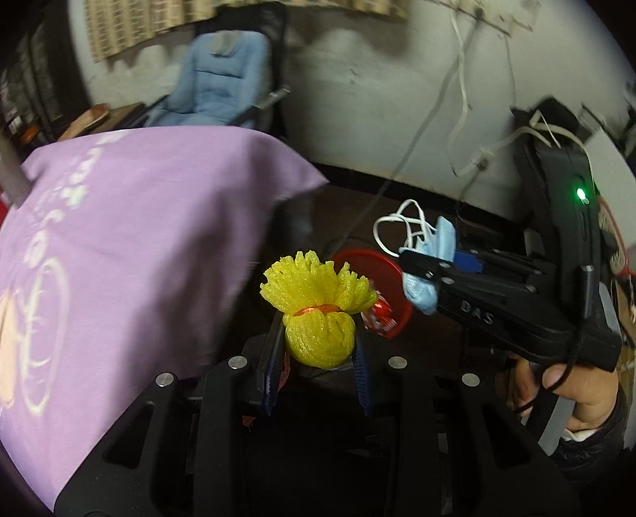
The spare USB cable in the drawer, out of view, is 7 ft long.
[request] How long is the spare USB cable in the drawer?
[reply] The spare USB cable is 7 ft long.
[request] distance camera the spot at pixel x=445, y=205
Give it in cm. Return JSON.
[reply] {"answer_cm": 110.4}
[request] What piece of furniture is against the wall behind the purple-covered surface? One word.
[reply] Chair
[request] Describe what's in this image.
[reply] A black two-jaw gripper holds a yellow-green foam or mesh bundle beside a purple-covered surface, with a second handheld gripper holding a light blue mask over a red bin and a blue chair in the background.
